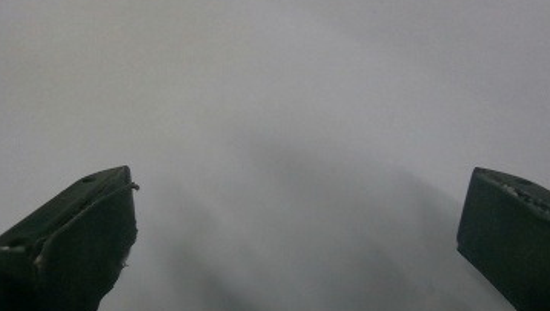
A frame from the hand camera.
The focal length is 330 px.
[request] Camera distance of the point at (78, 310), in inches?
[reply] Roughly 2.4 in
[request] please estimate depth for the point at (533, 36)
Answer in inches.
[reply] Roughly 6.9 in
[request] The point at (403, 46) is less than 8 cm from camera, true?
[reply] No
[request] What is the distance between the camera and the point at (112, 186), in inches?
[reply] Roughly 3.0 in
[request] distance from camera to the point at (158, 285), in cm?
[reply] Roughly 11.6 cm
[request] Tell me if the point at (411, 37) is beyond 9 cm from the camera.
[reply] Yes
